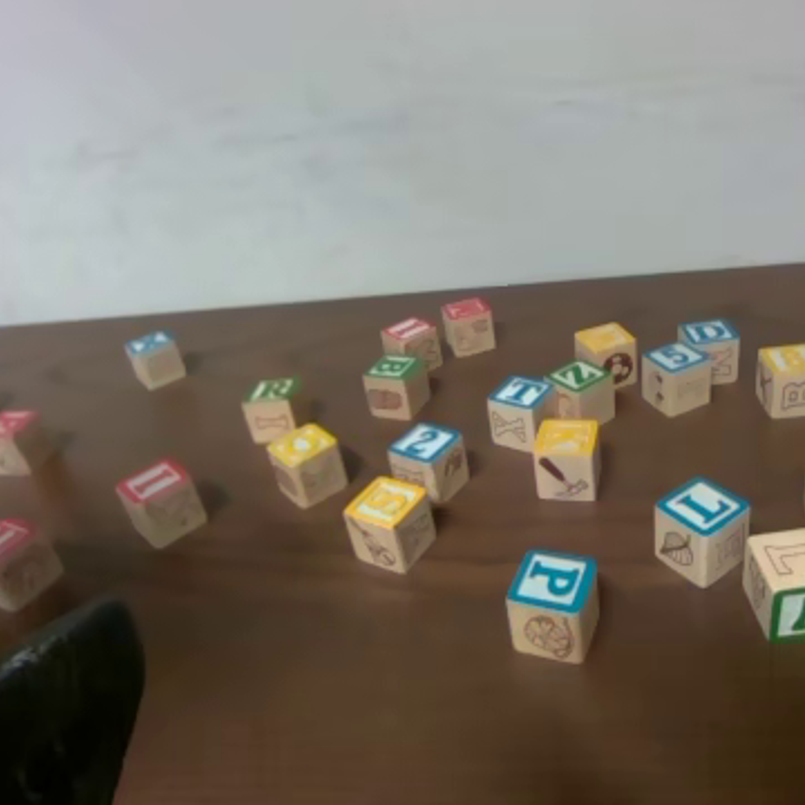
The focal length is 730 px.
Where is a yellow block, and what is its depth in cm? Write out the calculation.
Position in the image: (307, 439)
Opposite edges: (276, 457), (326, 432)
Size in pixels = √((326 - 276)² + (457 - 432)²) = 56 px
Real size ≈ 2.9 cm
Depth = focal length · real size / size in pixels = 730 · 2.9 / 56 = 37.8 cm
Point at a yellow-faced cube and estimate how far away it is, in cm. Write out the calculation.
Position in the image: (390, 513)
Opposite edges: (358, 557), (424, 490)
Size in pixels = √((424 - 358)² + (557 - 490)²) = 94 px
Real size ≈ 4.7 cm
Depth = focal length · real size / size in pixels = 730 · 4.7 / 94 = 36.5 cm
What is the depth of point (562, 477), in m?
0.369
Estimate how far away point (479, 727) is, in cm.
27.1
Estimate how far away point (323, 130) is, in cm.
57.1
